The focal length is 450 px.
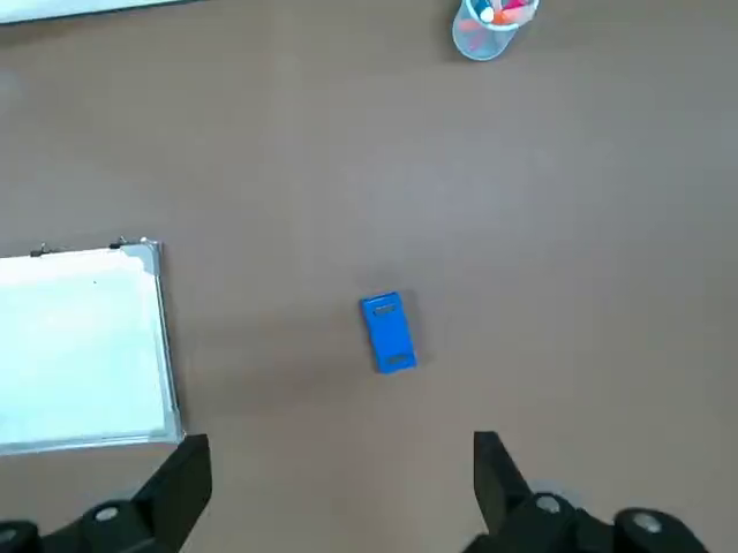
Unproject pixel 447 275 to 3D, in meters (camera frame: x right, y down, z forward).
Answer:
(0.112, -0.004, 0.646)

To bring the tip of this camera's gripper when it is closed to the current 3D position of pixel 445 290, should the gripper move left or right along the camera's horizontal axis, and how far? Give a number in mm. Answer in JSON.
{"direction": "right", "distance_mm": 117}

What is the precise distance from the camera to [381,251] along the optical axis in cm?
64.5

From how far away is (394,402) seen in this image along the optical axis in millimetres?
663

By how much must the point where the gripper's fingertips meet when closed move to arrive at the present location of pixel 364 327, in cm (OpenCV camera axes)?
(0.0, 1.7, 49.9)

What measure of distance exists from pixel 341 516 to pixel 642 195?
651 mm

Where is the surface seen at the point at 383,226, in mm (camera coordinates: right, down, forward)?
(18, -75, 641)

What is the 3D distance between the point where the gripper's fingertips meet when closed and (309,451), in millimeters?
562

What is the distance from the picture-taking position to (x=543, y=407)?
2.164 ft

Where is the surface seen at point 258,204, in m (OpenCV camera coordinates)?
(-0.161, -0.107, 0.642)

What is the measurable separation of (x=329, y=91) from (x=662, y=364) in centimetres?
62.5

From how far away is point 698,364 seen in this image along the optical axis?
2.134ft

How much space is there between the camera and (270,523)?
68.3 centimetres

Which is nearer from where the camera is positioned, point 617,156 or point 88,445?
point 617,156

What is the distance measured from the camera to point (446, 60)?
62.0cm

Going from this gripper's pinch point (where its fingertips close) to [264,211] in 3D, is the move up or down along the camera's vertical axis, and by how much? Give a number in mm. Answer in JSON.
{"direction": "up", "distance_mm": 151}

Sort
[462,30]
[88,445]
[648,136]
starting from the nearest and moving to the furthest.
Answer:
1. [462,30]
2. [648,136]
3. [88,445]

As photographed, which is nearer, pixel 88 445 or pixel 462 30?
pixel 462 30

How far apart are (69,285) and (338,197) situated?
0.41 m

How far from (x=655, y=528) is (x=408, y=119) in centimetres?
60.7

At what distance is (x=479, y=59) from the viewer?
61.5 centimetres

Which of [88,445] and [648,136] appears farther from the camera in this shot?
[88,445]

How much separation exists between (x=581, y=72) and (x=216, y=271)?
23.26 inches

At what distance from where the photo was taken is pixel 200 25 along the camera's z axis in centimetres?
62.2

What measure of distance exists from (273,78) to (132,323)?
408mm

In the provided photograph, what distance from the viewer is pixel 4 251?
65.4cm

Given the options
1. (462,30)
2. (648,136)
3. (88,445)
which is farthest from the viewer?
(88,445)
